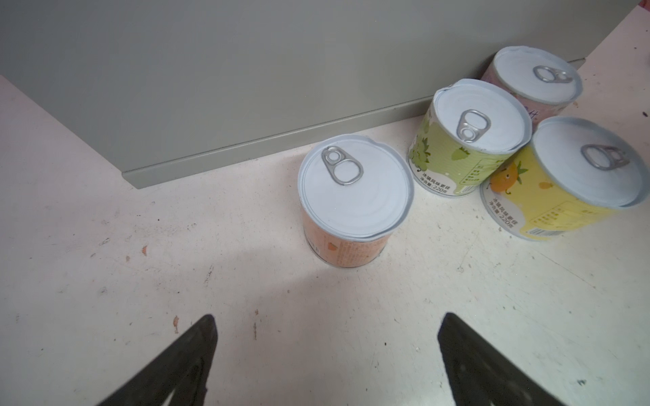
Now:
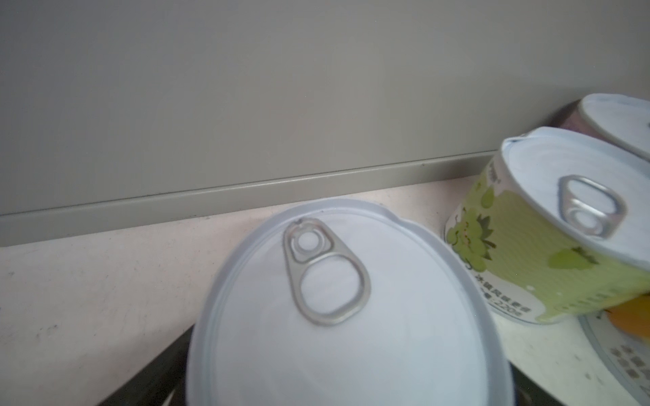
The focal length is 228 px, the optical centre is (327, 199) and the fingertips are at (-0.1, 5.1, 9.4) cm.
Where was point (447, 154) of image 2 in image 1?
[410, 99]
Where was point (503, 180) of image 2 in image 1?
[432, 116]
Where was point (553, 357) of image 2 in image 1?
[461, 210]
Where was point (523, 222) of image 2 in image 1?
[440, 138]
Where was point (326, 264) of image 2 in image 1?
[343, 164]
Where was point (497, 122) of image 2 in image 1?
[443, 72]
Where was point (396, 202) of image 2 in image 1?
[377, 135]
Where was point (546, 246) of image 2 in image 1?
[450, 149]
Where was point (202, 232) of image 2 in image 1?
[256, 168]
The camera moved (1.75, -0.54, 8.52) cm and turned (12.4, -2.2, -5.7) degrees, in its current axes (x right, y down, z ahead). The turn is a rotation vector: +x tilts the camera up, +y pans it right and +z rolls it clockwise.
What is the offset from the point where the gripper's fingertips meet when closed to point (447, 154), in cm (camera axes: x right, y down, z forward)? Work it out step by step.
Match in image 1: (410, 99)
Lens distortion: small
Corrected for the turn = (410, 99) rotated by (-12.4, 2.2, 5.7) degrees = (421, 161)
Disparity in x = 421 - 447 = -26 px
Pixels from centre = 421 - 327 = 94 px
Depth = (focal length × move right - pixels from centre × move ahead) / disparity = (228 × 1.75 - 94 × 8.52) / (-26) = (399 - 800.88) / (-26) = -401.88 / (-26) = 15.5 cm
Right of the camera ≈ 8.2 cm
Down from the camera ≈ -2.8 cm
Offset = (right, down, depth) - fingertips = (8.2, -2.8, 15.5) - (-0.1, 5.1, 9.4) = (8.3, -7.9, 6.1) cm
Between the fingers? no
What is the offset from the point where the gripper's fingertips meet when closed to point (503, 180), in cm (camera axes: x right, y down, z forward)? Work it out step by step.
Match in image 1: (432, 116)
Lens distortion: small
Corrected for the turn = (432, 116) rotated by (-12.4, 2.2, 5.7) degrees = (443, 178)
Disparity in x = 443 - 503 = -60 px
Pixels from centre = 443 - 327 = 116 px
Depth = (focal length × move right - pixels from centre × move ahead) / disparity = (228 × 1.75 - 116 × 8.52) / (-60) = (399 - 988.32) / (-60) = -589.32 / (-60) = 9.8 cm
Right of the camera = (x - centre x) × depth / focal length = (503 - 327) × 9.8 / 228 = 7.6 cm
Down from the camera = (y - centre y) × depth / focal length = (180 - 199) × 9.8 / 228 = -0.8 cm
Offset = (right, down, depth) - fingertips = (7.6, -0.8, 9.8) - (-0.1, 5.1, 9.4) = (7.7, -5.9, 0.4) cm
Between the fingers? no
